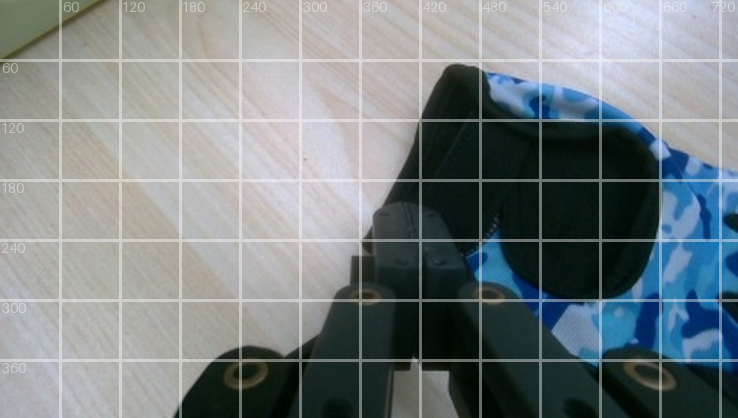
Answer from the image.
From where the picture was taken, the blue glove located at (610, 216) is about 101 millimeters away.
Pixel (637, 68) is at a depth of 145 millimeters.
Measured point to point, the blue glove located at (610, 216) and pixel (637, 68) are 82 millimeters apart.
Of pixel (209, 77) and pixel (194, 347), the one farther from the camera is pixel (209, 77).
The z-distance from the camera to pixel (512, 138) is 114 millimeters.
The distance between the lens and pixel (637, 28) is 153 millimeters.
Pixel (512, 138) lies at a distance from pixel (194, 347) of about 113 millimeters.
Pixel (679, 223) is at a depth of 97 millimeters.
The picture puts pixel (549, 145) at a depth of 113 millimeters.
